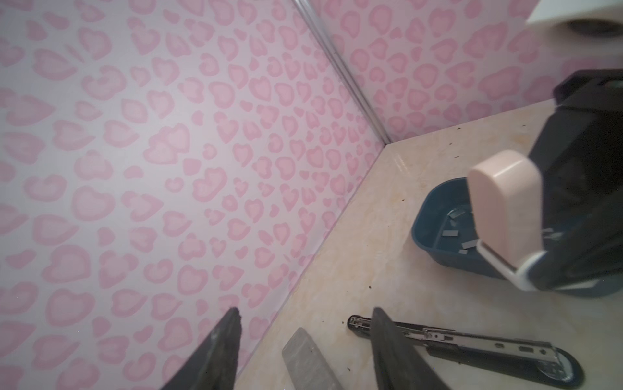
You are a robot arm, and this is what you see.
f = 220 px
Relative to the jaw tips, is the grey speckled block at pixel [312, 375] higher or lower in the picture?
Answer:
In the picture, the grey speckled block at pixel [312, 375] appears lower than the jaw tips.
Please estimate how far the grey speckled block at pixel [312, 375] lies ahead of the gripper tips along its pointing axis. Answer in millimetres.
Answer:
That'd be 151 millimetres.
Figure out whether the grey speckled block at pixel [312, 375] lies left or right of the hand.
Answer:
Right, that's it.
